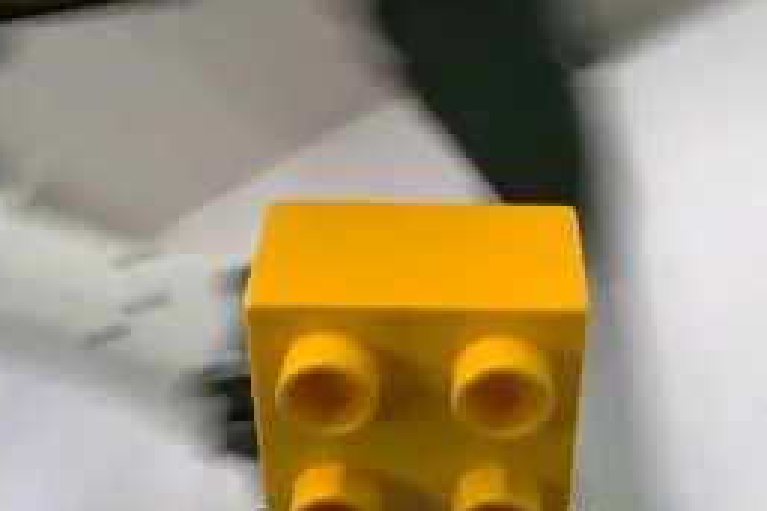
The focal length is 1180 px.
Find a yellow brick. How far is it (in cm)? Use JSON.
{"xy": [419, 330], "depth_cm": 10.9}
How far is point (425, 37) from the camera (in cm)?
16.0
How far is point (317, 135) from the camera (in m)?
0.768
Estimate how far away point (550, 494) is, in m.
0.121
